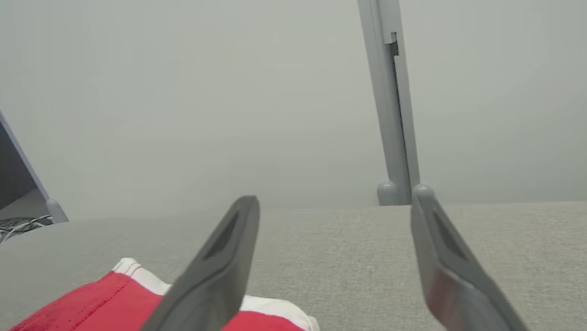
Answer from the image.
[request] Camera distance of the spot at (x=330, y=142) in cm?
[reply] 71.0 cm
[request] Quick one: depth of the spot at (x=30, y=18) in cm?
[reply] 86.7 cm
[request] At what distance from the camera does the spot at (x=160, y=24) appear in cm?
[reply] 74.4 cm
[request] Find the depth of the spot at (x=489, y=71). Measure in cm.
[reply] 53.3 cm
